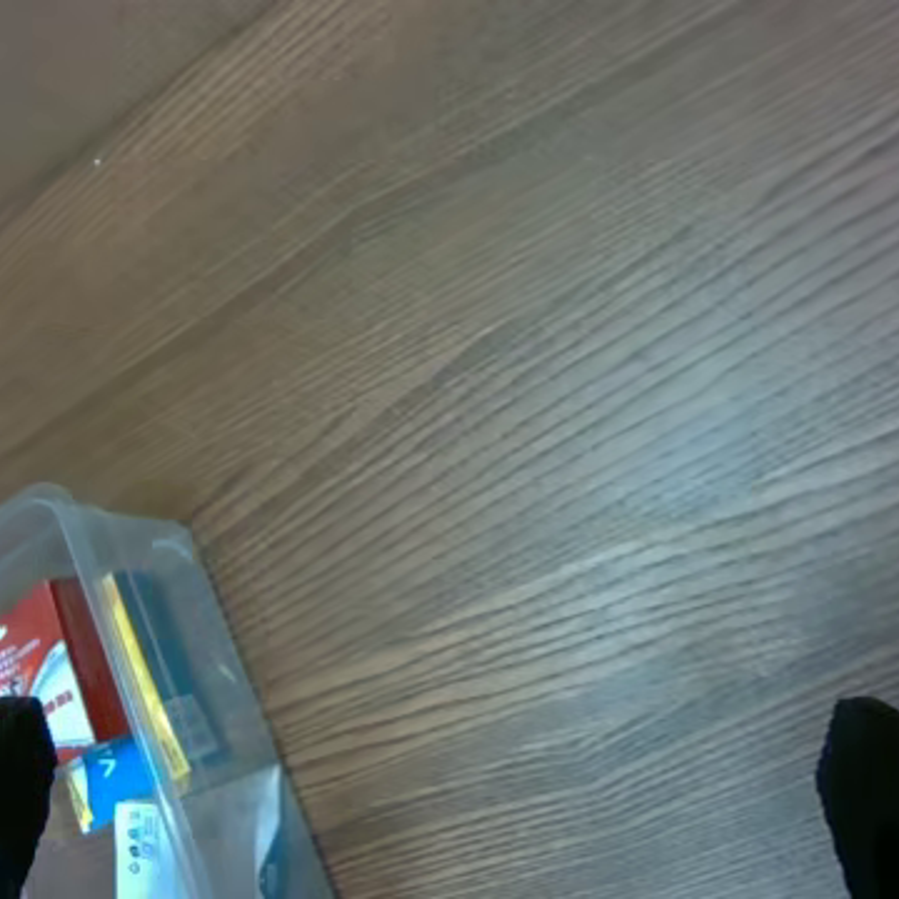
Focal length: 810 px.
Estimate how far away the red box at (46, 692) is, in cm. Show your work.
True size: about 8.1 cm
Edge pixels: (17, 606), (69, 757)
Size in pixels = sqrt((69 - 17)^2 + (757 - 606)^2) = 160 px
Distance from the camera = focal length * true size / size in pixels = 810 * 8.1 / 160 = 41.0 cm
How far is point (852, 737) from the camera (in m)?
0.088
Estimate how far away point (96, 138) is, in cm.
53.1
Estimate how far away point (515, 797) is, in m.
0.374
